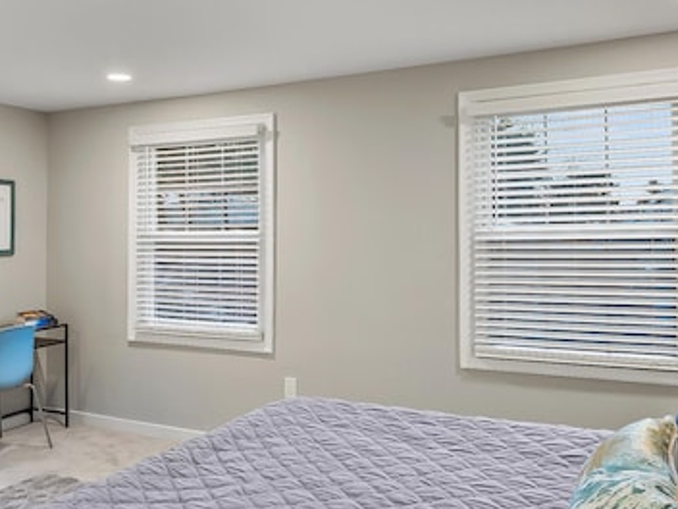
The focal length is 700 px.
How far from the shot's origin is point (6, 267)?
5.14 m

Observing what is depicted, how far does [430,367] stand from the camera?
4.11 m

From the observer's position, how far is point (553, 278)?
3.84 m

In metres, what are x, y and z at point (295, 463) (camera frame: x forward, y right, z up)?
(2.22, -0.14, -0.68)

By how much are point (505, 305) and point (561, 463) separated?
178 centimetres

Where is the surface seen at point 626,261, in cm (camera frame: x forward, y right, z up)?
(367, 148, -4)

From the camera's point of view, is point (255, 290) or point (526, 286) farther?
point (255, 290)

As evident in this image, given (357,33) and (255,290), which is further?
(255,290)

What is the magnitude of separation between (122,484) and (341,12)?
225 centimetres

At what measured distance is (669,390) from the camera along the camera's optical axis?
11.8 feet

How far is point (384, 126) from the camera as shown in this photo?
4265 mm

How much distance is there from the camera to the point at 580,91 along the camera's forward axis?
12.3 feet

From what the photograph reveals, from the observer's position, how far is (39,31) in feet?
11.2

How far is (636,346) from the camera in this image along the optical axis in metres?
3.64

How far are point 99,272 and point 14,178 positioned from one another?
94 cm

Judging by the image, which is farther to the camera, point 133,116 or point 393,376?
point 133,116

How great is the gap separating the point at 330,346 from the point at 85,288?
2.12 m

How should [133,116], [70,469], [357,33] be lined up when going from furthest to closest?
[133,116] > [70,469] > [357,33]

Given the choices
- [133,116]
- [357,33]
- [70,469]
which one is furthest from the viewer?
[133,116]

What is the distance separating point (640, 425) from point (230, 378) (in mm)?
3228

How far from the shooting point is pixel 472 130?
4028 millimetres

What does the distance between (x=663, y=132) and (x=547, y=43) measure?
73 cm

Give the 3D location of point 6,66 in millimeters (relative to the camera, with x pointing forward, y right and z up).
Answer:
(4038, -1932, 1086)
